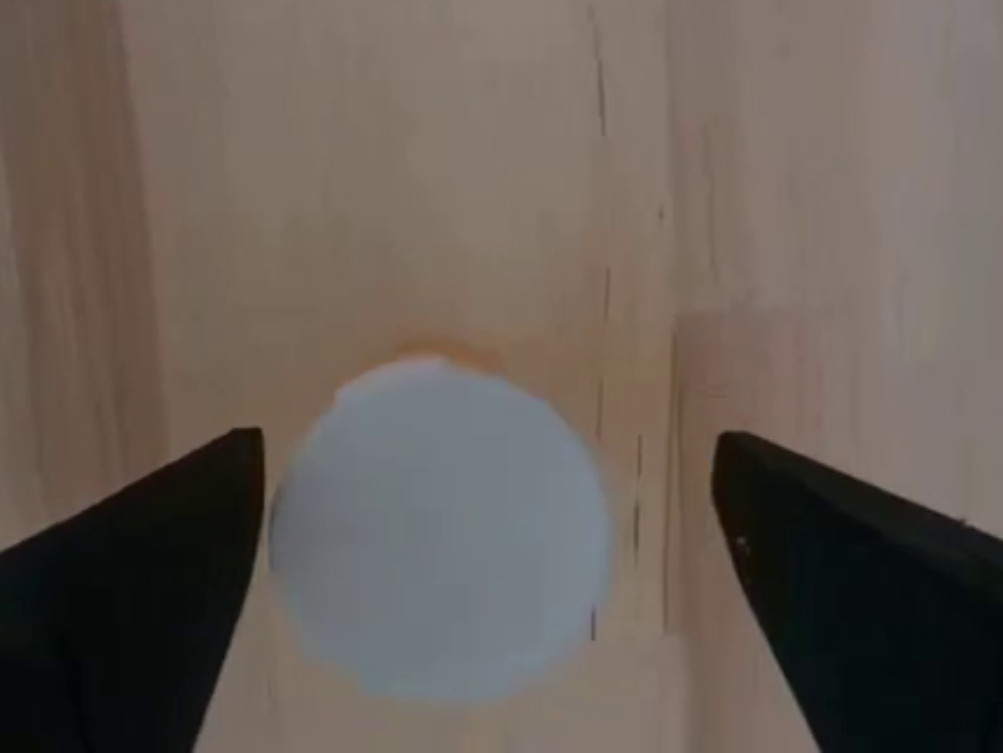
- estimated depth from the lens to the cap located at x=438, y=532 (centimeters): 9.4
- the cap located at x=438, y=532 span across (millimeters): 44
